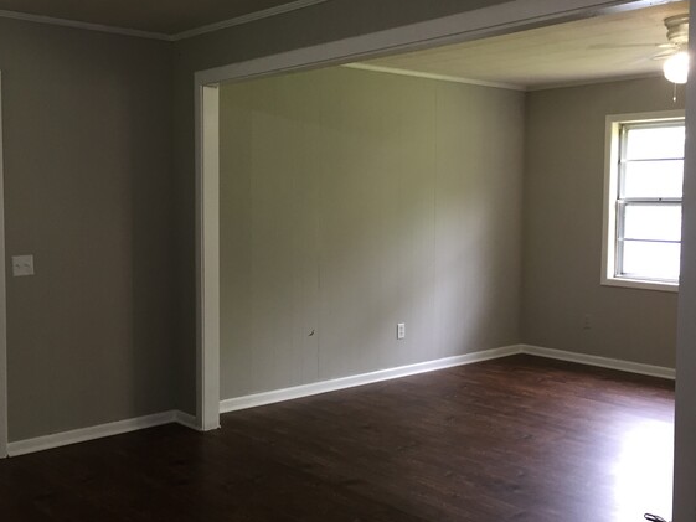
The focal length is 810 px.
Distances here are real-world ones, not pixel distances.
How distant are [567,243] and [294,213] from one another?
2.80m

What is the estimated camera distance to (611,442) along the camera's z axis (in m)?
4.88

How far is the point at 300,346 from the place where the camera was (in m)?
5.86

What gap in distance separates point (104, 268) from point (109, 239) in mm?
176

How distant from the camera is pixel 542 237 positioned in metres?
7.46

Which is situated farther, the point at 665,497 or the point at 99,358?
the point at 99,358

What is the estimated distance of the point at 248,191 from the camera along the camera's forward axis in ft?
18.0

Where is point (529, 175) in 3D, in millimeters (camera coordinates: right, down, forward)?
(1686, -797, 7541)

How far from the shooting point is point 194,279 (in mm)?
5067

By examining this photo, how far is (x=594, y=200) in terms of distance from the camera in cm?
704

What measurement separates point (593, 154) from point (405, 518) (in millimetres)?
4387

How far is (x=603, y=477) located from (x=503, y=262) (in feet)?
11.1

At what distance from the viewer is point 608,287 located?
273 inches

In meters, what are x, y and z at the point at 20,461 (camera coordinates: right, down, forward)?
(-1.80, 1.10, 4.43)

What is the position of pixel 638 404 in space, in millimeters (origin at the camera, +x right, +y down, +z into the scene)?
(2053, 1018, 5749)

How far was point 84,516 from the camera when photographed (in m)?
3.66

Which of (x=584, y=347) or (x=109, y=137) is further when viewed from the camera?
(x=584, y=347)

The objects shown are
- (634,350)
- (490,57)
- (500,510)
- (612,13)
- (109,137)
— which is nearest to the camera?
(612,13)

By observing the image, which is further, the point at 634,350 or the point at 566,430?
the point at 634,350

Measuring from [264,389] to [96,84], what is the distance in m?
2.33

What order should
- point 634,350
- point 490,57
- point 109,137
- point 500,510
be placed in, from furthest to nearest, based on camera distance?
point 634,350
point 490,57
point 109,137
point 500,510

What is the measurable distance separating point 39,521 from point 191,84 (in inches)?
105

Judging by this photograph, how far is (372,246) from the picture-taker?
248 inches
